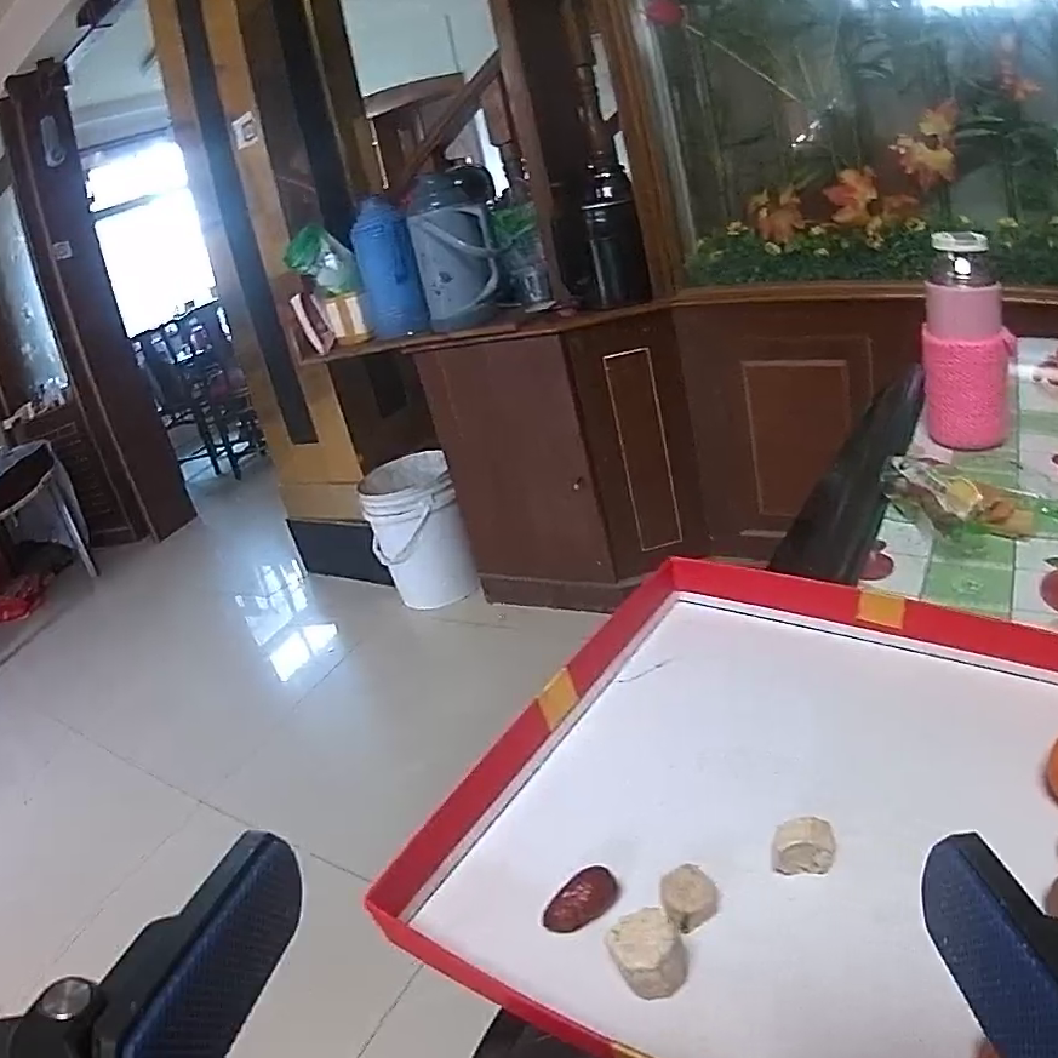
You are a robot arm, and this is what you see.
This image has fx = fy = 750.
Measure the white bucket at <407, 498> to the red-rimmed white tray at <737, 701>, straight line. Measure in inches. 65.5 inches
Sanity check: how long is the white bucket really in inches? 17.1 inches
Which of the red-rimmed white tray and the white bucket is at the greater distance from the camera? The white bucket
